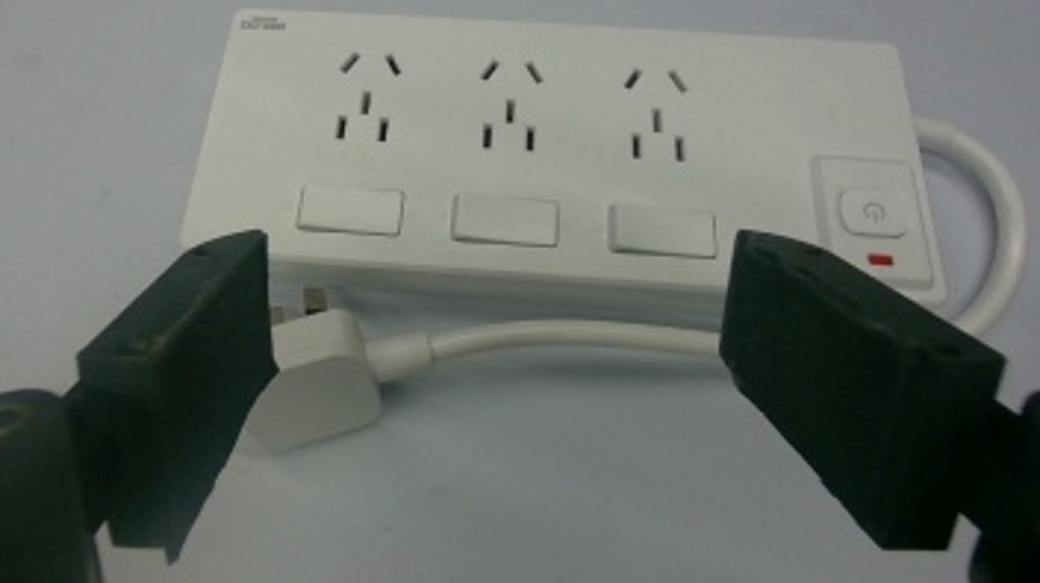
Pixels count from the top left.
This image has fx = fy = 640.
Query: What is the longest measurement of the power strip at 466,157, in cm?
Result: 20.9cm.
